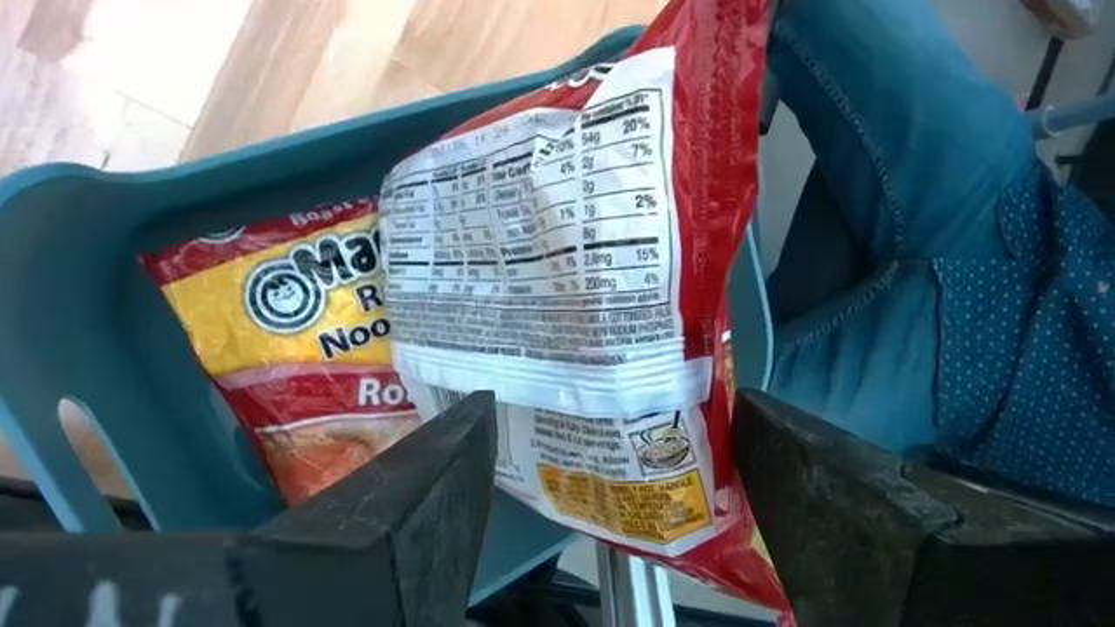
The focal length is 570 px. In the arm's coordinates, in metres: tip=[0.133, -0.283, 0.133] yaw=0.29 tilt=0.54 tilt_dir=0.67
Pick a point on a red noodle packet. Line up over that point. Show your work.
Red noodle packet: pixel (575, 296)
Spot straight below the gripper: (614, 417)
Gap right in the image: about -0.009 m
Gap up in the image: about 0.023 m
Image right, in the arm's axes = (cos(yaw), sin(yaw)) = (cos(0.29), sin(0.29)) = (0.958, 0.286)
Image up, in the arm's axes = (-sin(yaw), cos(yaw)) = (-0.286, 0.958)
Move = gap right * image right + gap up * image up = -0.009 * (0.958, 0.286) + 0.023 * (-0.286, 0.958) = (-0.015, 0.019) m
Target = tip + move = (0.133, -0.283) + (-0.015, 0.019) = (0.118, -0.264) m
Length of the move = sqrt((-0.015)^2 + 0.019^2) = 0.024 m
Lined up already (within 0.02 m)? 0.024 >= 0.02, so no
